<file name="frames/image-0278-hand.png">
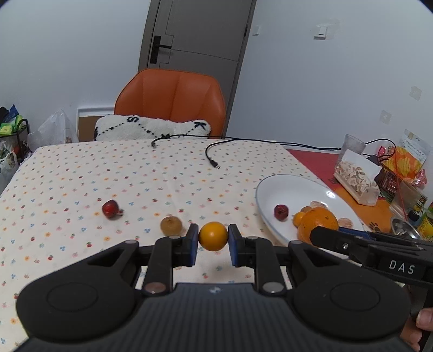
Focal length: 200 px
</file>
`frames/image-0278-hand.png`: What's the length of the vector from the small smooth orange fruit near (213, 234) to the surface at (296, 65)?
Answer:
132.7 cm.
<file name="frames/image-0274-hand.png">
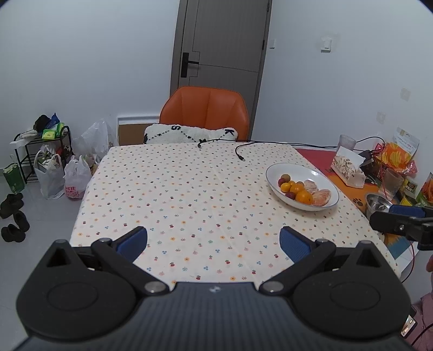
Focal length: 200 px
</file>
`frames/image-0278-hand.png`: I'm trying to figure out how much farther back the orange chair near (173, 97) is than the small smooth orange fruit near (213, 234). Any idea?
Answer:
70.4 cm.
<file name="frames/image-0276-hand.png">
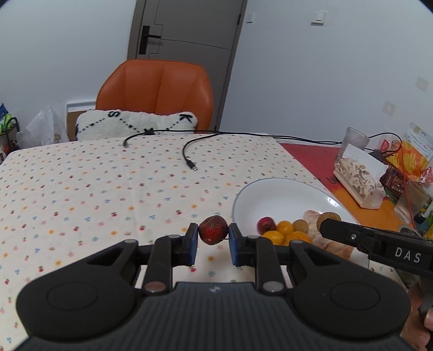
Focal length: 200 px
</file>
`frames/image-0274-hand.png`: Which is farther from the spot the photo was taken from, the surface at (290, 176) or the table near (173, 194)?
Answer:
The surface at (290, 176).
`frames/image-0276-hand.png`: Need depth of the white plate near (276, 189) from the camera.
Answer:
30.8 cm.
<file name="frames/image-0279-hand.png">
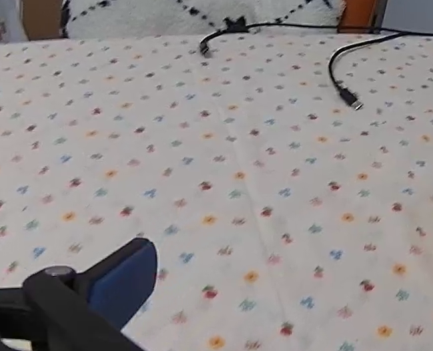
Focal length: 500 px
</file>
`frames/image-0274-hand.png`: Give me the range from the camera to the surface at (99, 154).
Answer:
152.0 cm.
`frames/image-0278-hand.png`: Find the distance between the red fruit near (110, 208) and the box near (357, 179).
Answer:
55.9 cm.
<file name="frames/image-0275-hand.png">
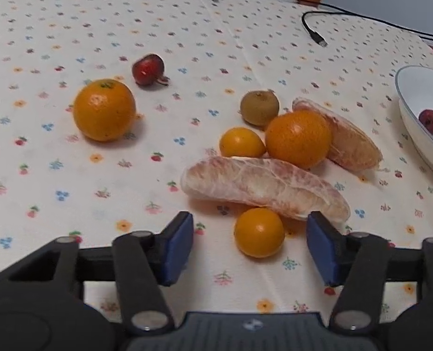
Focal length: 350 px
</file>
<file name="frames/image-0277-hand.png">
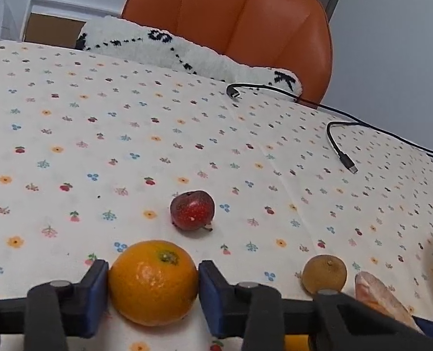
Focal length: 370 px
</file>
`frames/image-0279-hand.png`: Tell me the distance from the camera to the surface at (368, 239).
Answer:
30.4 cm.
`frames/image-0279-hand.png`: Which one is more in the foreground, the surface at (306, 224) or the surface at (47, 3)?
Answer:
The surface at (306, 224).
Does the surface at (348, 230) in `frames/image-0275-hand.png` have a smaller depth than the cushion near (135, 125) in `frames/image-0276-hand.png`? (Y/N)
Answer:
Y.
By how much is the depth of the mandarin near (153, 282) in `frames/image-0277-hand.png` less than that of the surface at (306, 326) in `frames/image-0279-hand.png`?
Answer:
12.0 cm.
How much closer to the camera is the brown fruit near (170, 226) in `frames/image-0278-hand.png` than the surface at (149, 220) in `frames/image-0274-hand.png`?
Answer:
13.2 cm.
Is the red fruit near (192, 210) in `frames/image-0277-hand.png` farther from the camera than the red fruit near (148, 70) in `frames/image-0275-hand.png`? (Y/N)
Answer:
N.
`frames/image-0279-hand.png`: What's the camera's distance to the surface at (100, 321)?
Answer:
8.5 cm.
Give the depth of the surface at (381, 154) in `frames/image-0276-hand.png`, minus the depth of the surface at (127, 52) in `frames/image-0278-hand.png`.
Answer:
-75.8 cm.
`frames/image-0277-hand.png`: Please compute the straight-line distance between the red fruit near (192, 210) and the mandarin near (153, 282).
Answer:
7.4 cm.
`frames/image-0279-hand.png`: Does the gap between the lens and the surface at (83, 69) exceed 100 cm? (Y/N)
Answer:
N.
